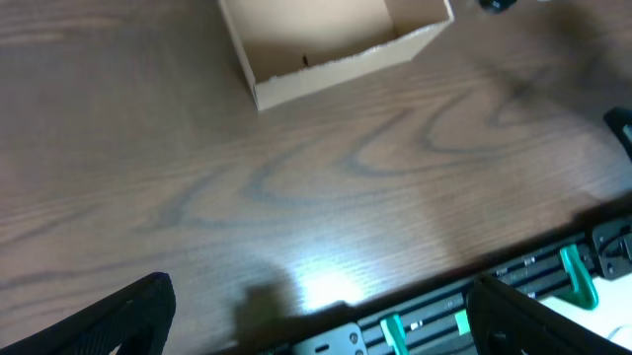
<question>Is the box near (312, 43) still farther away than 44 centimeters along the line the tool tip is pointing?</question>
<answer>Nope</answer>
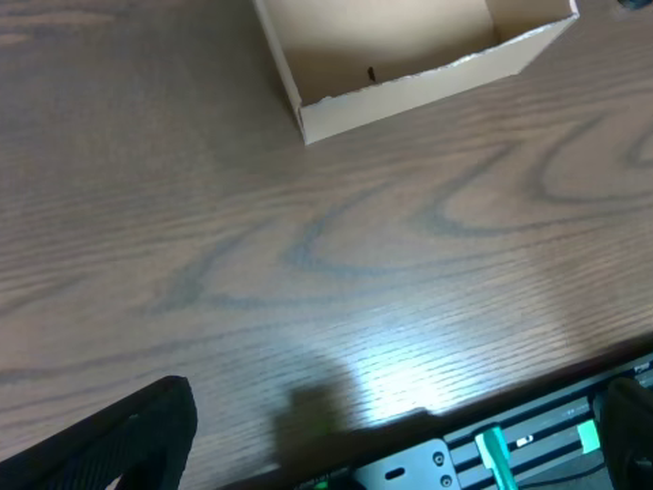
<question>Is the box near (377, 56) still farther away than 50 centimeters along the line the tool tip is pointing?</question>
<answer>Nope</answer>
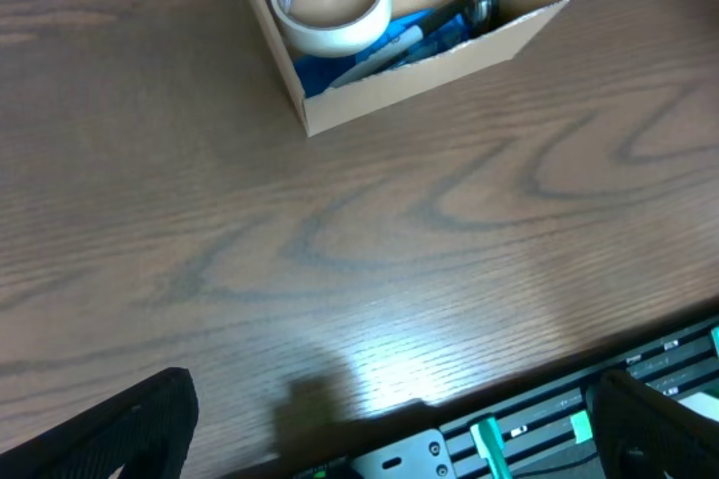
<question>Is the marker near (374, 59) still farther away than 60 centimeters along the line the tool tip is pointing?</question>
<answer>Nope</answer>
